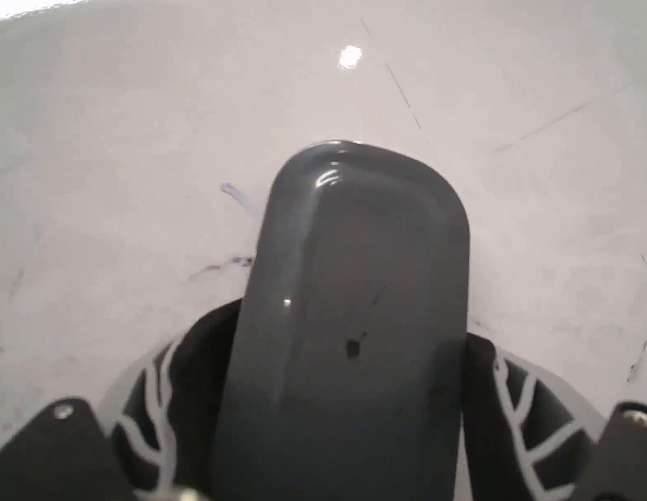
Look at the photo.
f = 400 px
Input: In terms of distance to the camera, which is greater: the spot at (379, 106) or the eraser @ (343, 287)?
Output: spot at (379, 106)
